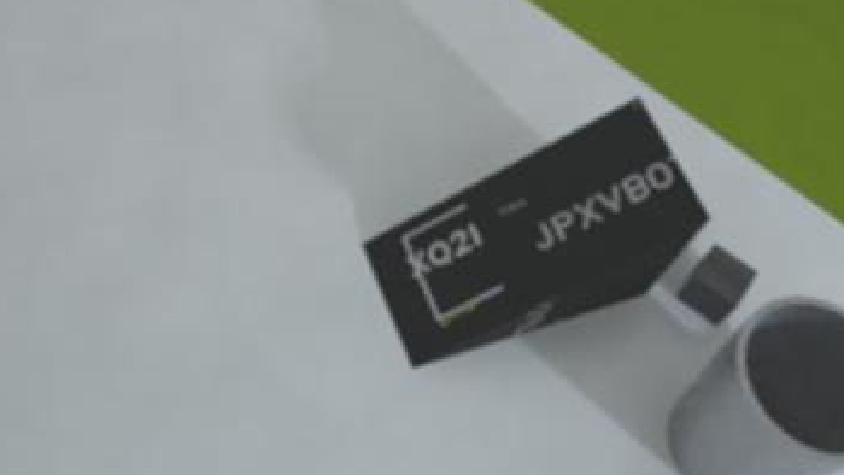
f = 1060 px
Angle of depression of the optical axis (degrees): 60°
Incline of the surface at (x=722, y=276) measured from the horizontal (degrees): 1°
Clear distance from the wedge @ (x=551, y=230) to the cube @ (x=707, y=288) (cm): 1.9 centimeters
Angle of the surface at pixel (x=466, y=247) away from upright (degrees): 58°
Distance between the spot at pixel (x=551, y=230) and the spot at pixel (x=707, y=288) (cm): 10.8 centimeters
